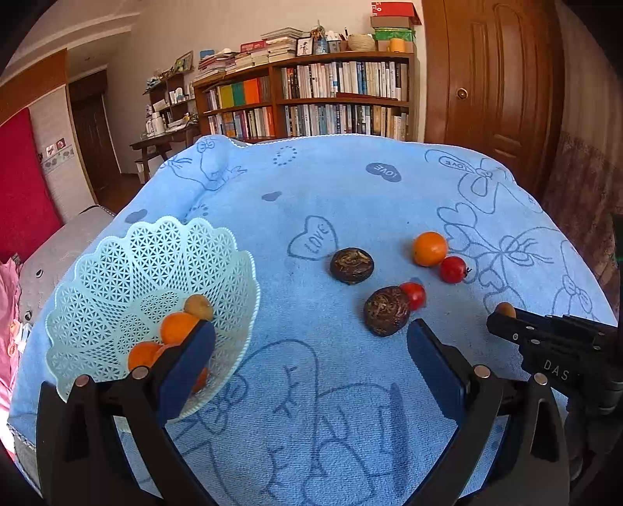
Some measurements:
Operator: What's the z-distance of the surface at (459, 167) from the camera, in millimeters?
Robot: 431
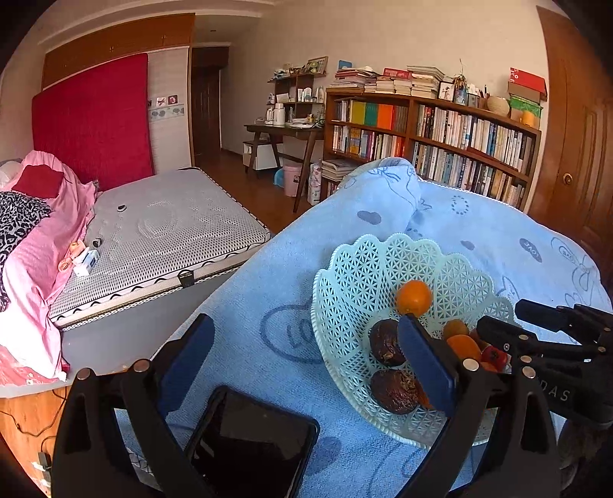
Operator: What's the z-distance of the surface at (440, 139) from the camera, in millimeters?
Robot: 1149
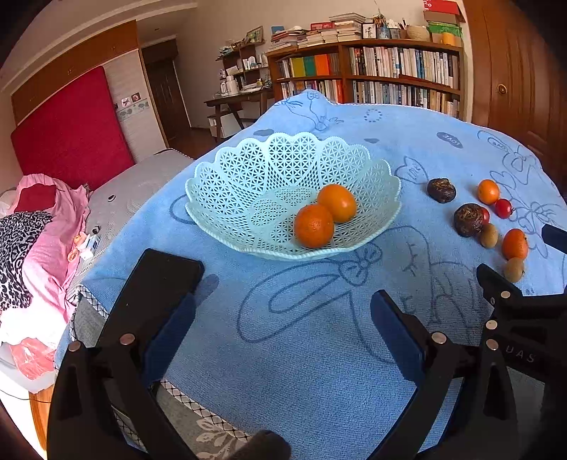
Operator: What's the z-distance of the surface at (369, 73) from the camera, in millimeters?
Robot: 1082
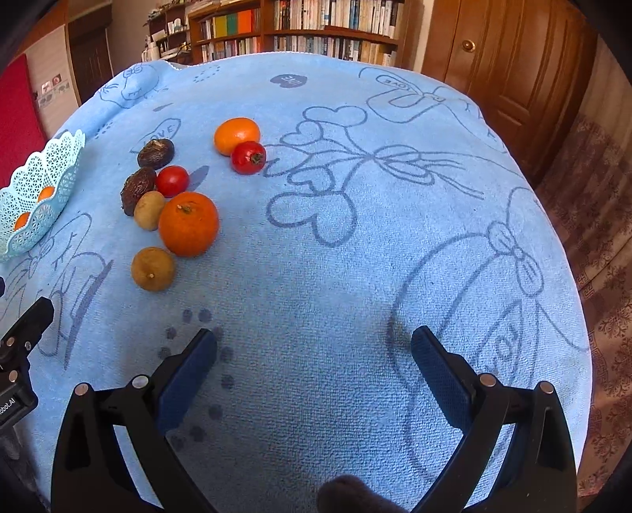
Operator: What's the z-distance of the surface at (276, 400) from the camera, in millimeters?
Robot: 97
